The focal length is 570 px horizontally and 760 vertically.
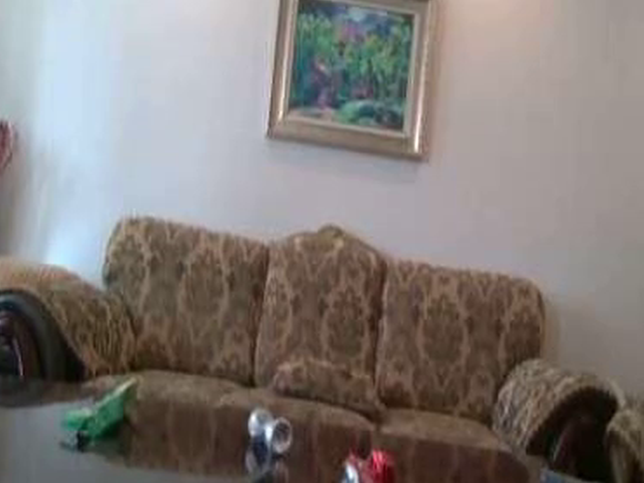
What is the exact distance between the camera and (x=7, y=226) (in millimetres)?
3151

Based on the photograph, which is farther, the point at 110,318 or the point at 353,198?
the point at 353,198

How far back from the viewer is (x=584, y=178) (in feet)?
9.371

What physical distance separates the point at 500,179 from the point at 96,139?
7.001 feet

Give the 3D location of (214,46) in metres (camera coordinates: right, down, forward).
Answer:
(-0.549, -0.765, 3.100)

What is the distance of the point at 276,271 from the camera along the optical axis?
270.1cm

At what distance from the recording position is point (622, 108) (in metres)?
2.859

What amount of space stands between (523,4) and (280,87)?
4.341 ft

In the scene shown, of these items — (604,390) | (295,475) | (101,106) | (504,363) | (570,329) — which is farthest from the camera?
(101,106)

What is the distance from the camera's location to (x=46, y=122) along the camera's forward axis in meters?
3.162

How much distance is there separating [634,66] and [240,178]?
2.123 metres

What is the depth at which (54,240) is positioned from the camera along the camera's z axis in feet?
10.237

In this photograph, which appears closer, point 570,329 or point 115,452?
point 115,452

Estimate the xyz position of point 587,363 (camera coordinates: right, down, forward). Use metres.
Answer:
(1.373, 0.468, 2.745)

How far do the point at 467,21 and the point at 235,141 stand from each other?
4.310 ft

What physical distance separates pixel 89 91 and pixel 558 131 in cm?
247.4

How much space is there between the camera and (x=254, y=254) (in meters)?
2.739

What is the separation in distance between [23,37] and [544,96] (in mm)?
2756

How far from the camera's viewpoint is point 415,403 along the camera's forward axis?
2.479 metres

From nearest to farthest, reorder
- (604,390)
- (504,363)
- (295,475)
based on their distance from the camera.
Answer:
(295,475), (604,390), (504,363)

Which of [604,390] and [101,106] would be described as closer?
[604,390]

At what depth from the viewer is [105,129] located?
123.16 inches

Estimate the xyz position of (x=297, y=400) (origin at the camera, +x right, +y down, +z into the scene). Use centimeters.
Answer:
(-8.3, 44.5, 210.2)
